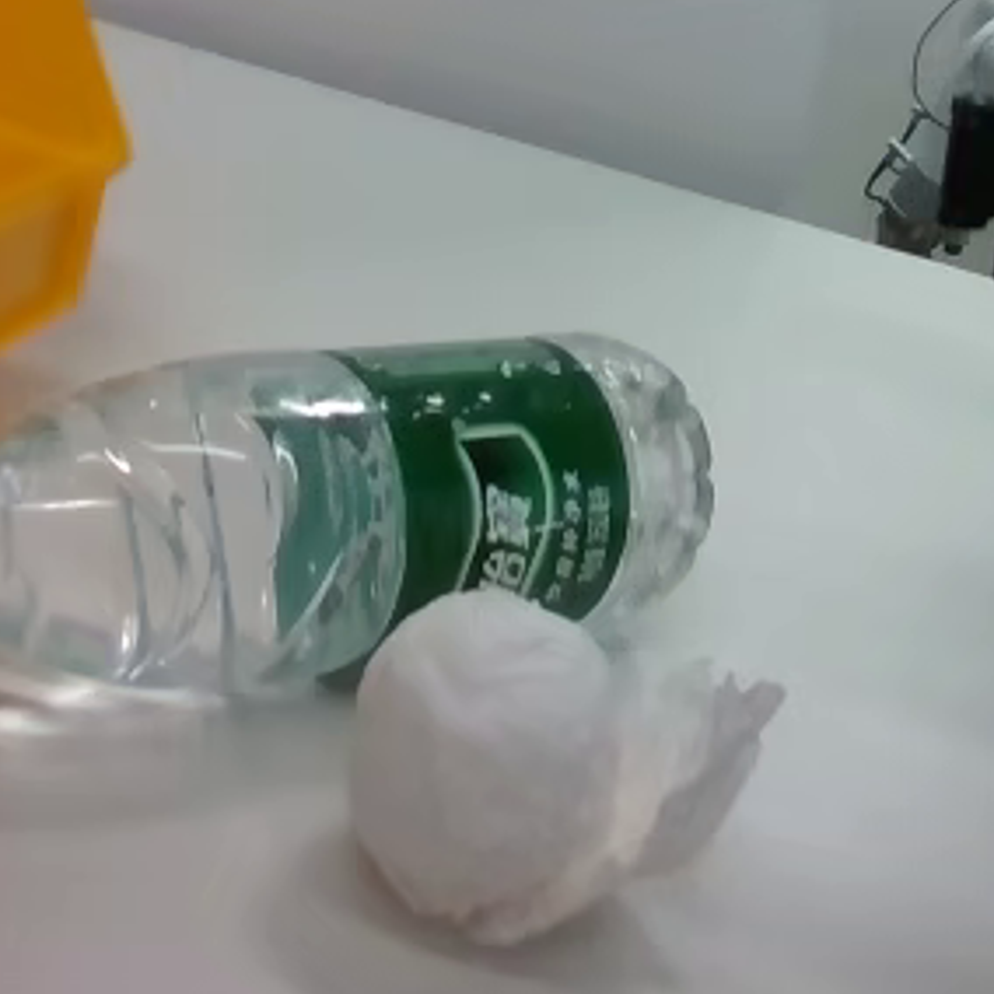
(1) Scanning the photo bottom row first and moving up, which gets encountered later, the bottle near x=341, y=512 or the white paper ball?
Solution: the bottle
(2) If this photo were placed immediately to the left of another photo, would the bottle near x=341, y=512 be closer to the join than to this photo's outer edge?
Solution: no
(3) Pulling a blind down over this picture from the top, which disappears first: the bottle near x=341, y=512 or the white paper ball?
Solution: the bottle
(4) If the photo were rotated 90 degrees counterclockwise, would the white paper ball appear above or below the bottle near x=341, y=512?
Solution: above
